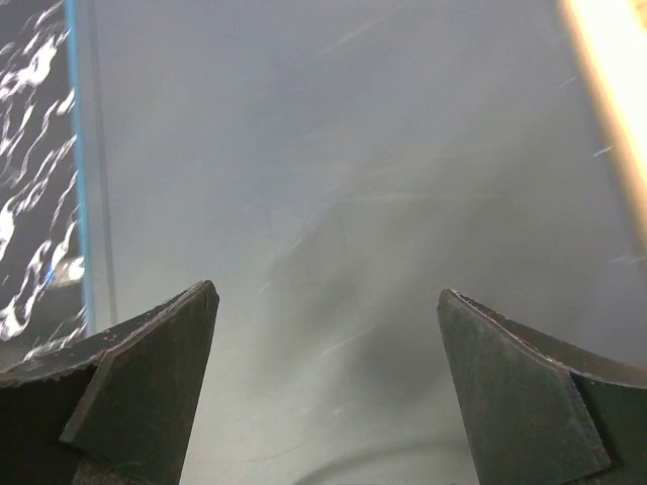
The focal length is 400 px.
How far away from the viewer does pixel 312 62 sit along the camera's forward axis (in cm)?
22.1

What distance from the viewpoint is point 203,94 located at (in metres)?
0.236

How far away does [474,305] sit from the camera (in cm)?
12.0

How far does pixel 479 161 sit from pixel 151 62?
20.9 centimetres

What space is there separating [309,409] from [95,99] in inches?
9.26

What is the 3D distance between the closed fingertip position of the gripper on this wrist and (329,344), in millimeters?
55

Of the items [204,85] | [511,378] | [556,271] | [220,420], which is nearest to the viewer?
[511,378]

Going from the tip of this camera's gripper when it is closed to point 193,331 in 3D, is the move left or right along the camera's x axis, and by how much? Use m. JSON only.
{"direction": "left", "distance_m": 0.041}

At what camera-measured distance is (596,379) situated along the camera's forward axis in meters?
0.065

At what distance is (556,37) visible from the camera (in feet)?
0.620

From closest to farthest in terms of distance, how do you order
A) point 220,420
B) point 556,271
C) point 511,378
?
point 511,378
point 556,271
point 220,420

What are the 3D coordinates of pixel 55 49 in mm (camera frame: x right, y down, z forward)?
(-231, -168, 331)

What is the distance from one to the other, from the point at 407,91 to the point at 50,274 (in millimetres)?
289

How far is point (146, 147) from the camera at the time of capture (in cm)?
24.1

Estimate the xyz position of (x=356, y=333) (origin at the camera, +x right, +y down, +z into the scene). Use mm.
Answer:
(14, 42, 193)

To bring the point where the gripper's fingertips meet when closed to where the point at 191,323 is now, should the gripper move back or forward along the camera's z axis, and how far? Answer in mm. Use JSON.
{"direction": "back", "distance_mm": 26}

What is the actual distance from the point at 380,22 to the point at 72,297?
281mm

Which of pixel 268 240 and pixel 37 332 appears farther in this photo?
pixel 37 332

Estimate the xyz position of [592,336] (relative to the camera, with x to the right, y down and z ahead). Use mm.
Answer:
(114, 39, 168)

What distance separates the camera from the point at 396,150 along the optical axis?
0.661ft

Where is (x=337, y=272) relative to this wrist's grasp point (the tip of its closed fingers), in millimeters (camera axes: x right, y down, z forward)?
(7, -7, 51)

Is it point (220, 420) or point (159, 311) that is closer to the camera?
point (159, 311)

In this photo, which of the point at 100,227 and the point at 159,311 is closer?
the point at 159,311

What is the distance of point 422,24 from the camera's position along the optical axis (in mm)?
208

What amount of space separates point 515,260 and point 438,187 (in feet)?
0.161

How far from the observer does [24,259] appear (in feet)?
1.009

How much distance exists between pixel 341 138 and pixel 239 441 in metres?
0.165
